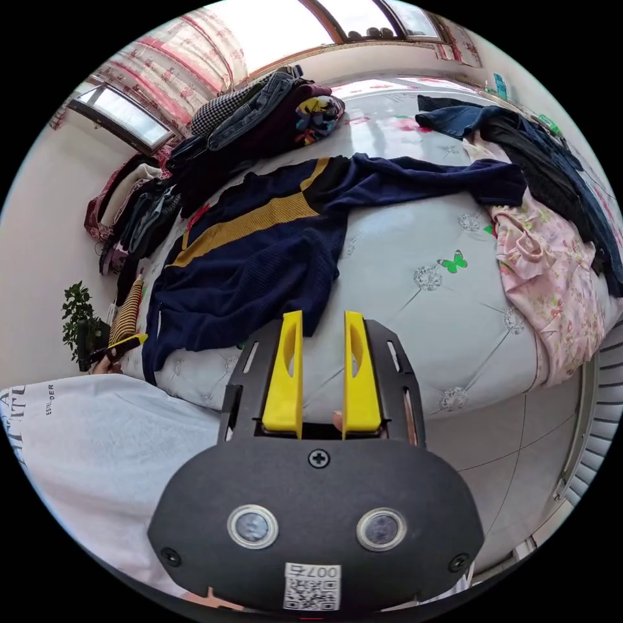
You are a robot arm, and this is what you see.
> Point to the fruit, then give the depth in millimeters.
I don't see any fruit in this image.
> Work out how much farther the surface at (205, 175) lies from the camera than the surface at (302, 454) does. Answer in millimeters.
411 mm
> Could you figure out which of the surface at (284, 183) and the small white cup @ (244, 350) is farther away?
I can't spot any small white cup.
> At what distance from the camera does the surface at (439, 365) appear (millimeters)?
151 mm
> Please report the distance between the lens and the quilted bed @ (416, 286). Answer in millimeters.
180 mm
